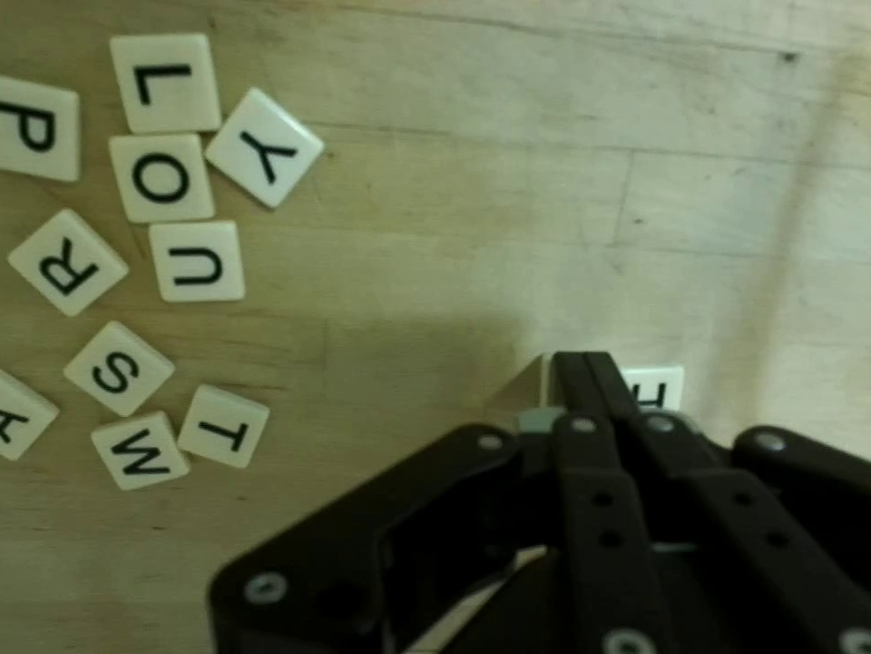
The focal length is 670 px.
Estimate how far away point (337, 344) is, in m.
0.17
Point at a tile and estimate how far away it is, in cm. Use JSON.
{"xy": [266, 148], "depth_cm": 14.2}
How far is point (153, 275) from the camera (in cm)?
15.6
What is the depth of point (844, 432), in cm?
19.0
